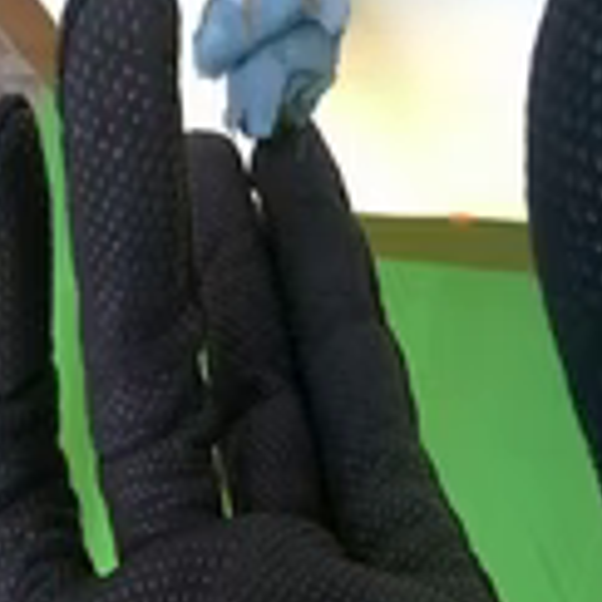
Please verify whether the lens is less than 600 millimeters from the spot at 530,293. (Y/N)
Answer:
N
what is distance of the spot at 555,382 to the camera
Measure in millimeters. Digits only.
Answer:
716
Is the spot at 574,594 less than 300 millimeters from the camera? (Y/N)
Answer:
N
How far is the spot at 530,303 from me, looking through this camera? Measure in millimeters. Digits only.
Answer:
733
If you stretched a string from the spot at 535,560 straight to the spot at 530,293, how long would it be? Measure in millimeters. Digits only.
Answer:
182
